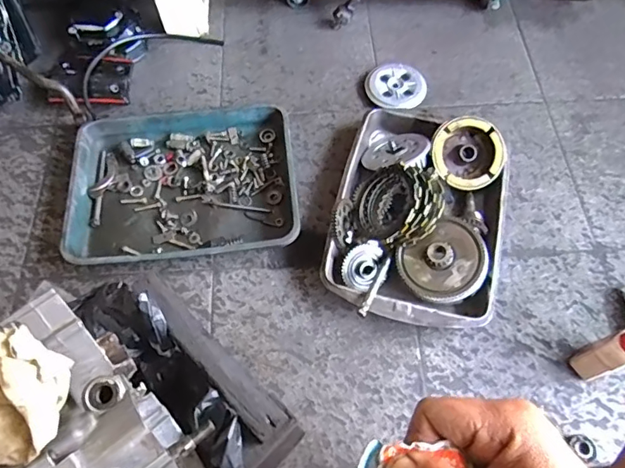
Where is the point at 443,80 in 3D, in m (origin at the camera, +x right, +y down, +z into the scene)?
(0.247, -0.290, 0.904)

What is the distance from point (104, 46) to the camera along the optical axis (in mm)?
886

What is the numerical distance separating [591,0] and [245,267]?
87.5cm

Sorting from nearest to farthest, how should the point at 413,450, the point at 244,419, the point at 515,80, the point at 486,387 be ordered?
1. the point at 413,450
2. the point at 244,419
3. the point at 486,387
4. the point at 515,80

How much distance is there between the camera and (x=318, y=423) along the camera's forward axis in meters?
0.648

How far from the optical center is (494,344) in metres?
0.687

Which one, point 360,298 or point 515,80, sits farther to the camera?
point 515,80

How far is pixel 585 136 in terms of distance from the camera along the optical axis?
84.4cm

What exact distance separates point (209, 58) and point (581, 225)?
2.389 feet

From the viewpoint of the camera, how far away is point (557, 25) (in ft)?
3.118

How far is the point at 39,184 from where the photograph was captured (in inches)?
31.85

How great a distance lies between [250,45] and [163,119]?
0.815ft

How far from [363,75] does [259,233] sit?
379 millimetres

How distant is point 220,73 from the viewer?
3.004ft

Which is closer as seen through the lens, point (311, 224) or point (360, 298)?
point (360, 298)

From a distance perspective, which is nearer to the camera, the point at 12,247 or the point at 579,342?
the point at 579,342

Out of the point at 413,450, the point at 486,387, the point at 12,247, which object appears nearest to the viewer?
the point at 413,450

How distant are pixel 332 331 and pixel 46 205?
0.512 metres

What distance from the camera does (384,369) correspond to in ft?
2.217

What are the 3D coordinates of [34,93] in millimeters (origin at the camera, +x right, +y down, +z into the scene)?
(-511, -258, 877)

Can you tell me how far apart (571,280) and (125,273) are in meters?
0.677

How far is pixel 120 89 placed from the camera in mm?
866

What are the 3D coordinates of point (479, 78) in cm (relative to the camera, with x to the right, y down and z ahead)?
(31.2, -29.2, 90.0)
